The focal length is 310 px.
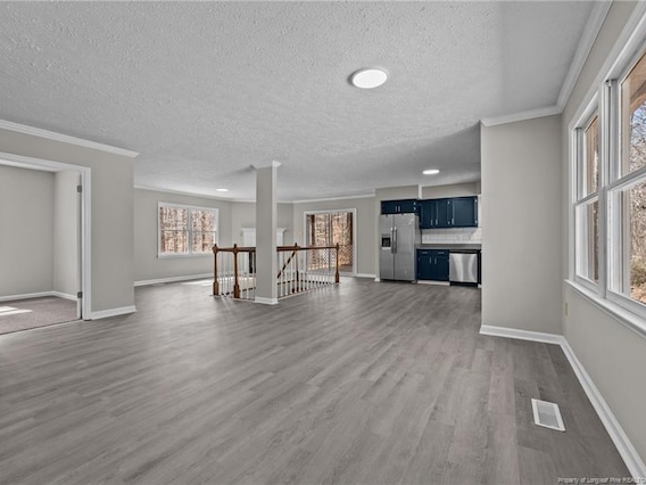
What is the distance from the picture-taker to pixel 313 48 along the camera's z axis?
86.6 inches

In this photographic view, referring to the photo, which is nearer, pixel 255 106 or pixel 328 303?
pixel 255 106

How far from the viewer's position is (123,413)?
1.92m

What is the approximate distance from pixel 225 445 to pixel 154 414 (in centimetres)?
61

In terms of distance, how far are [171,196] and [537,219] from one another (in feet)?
27.4

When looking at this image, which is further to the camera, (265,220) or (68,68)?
(265,220)

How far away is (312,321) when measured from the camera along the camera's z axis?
165 inches

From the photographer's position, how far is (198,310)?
4.93 metres

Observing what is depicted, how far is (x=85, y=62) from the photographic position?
2.31 metres

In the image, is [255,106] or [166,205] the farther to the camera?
[166,205]

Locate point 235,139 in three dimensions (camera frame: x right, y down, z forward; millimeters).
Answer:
(-1186, -1397, 4189)

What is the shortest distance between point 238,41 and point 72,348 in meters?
3.32

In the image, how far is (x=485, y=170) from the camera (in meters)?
3.60

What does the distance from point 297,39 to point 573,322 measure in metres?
3.20

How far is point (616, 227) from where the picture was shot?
1945mm

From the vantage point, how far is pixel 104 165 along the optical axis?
14.5 feet

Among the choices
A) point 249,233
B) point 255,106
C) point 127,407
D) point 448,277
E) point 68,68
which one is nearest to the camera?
point 127,407

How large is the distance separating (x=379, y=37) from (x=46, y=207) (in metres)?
7.35

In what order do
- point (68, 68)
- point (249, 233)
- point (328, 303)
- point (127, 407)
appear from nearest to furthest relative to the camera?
point (127, 407)
point (68, 68)
point (328, 303)
point (249, 233)

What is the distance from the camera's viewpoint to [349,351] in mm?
3067

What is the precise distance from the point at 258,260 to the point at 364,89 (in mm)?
3566

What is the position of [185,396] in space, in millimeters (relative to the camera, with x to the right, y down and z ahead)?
(-960, 1078, 2148)

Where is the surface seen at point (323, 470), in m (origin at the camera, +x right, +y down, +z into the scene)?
(0.00, 1.07, 1.46)
